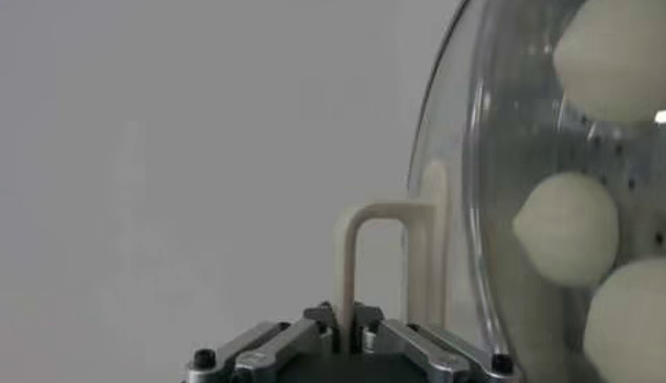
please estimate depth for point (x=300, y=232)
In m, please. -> 0.546 m
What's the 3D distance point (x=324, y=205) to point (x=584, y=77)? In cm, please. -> 34.7 cm
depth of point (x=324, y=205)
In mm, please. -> 544 mm
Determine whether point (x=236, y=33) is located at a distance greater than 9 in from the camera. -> Yes
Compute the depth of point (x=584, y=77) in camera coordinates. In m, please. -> 0.236 m
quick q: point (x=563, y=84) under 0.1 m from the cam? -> No
